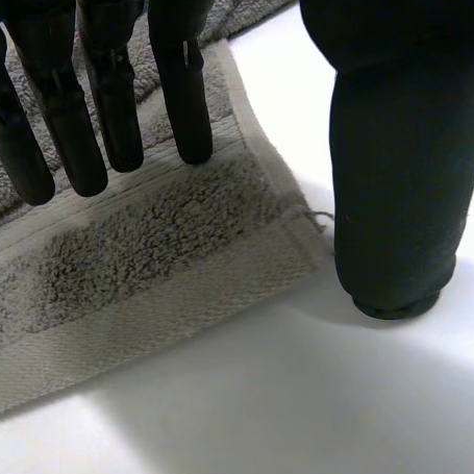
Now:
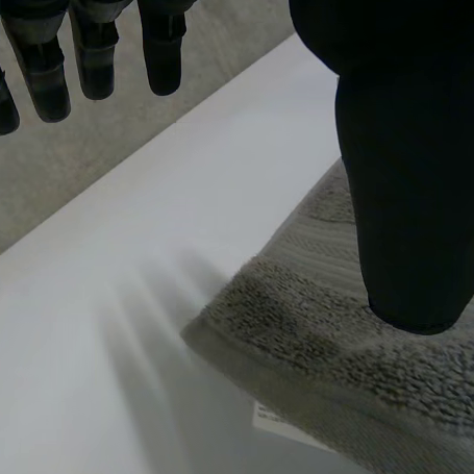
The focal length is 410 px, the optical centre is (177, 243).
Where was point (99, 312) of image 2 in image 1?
out of view
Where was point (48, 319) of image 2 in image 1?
out of view
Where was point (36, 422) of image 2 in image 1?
out of view
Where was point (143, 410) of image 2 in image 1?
out of view
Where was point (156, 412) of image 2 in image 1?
out of view
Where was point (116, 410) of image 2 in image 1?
out of view
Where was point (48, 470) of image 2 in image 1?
out of view
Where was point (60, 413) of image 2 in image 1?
out of view
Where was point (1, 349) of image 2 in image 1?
out of view
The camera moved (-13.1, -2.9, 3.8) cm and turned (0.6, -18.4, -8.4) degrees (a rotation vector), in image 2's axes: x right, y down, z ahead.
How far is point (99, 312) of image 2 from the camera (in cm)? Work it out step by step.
Same point in image 1: out of view, so can't triangulate
Depth by eye ≈ 36.0 cm
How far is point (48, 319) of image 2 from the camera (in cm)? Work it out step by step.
Same point in image 1: out of view, so can't triangulate
Depth by eye ≈ 40.0 cm
